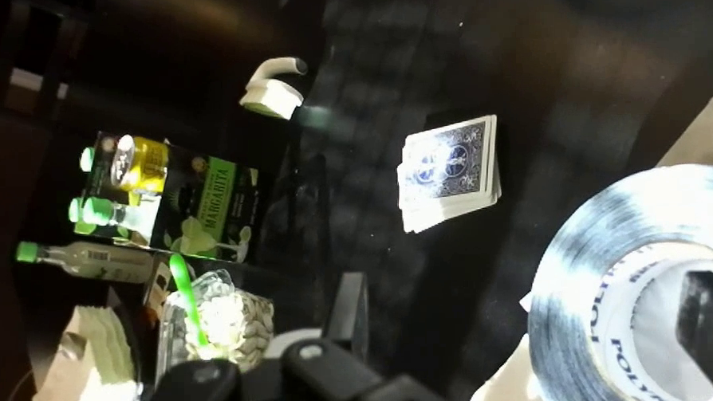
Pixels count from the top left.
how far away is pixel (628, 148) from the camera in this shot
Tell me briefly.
Somewhere near 34.8 centimeters.
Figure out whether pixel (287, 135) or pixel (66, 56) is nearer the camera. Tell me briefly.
Pixel (287, 135) is nearer.
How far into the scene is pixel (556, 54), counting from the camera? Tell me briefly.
That's 40.8 centimeters.
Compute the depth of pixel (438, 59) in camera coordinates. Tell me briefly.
The depth is 50.7 centimeters.
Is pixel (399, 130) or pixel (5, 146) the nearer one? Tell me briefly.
It's pixel (399, 130).
